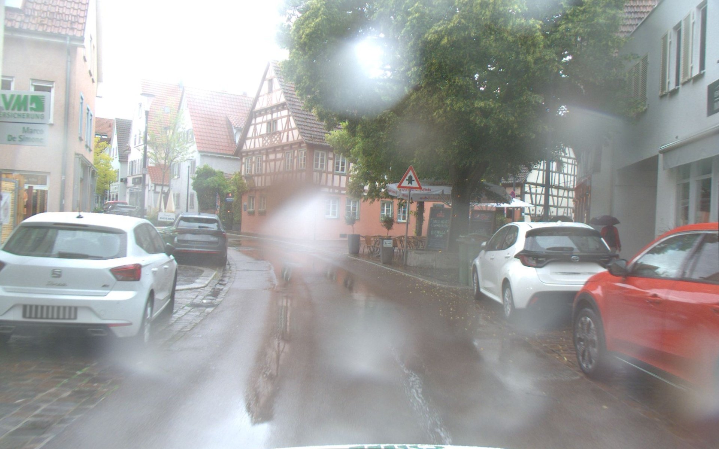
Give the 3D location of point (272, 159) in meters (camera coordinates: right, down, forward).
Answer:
(-6.02, -3.75, 39.03)

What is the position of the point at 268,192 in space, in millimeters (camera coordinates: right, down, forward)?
(-6346, -1759, 39497)

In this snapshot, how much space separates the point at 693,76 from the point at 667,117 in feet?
5.50

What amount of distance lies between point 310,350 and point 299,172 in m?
29.7

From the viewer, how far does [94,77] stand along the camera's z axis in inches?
1015

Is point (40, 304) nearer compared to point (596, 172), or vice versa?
point (40, 304)

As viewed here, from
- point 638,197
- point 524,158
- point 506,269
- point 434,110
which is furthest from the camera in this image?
point 638,197

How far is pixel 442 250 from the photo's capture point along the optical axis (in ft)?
64.2

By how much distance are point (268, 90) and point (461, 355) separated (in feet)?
82.8

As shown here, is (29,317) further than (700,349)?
Yes

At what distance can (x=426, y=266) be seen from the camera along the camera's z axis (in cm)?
1885

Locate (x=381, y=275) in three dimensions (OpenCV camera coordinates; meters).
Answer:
(0.42, 1.37, 15.87)

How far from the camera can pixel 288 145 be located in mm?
37293

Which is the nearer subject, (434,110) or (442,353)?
(434,110)

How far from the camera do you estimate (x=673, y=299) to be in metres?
4.61

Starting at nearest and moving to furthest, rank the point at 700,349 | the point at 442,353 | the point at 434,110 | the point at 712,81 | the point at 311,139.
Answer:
1. the point at 700,349
2. the point at 712,81
3. the point at 434,110
4. the point at 442,353
5. the point at 311,139

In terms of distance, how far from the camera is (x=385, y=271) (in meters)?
17.0

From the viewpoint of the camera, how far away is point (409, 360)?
19227mm

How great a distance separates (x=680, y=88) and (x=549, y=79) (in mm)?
2983

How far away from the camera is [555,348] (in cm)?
860

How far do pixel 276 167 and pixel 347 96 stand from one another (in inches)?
777

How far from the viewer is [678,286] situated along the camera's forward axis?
4.62 m

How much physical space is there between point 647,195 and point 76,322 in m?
17.1
